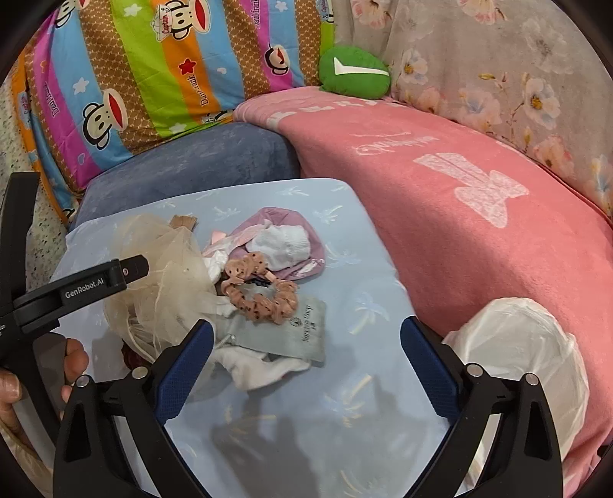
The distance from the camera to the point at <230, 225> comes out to 34 cm.
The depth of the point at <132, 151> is 66 cm.
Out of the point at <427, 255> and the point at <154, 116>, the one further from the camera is the point at <154, 116>.
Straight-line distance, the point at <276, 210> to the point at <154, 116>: 77 cm.
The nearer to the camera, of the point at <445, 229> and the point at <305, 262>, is the point at <305, 262>.
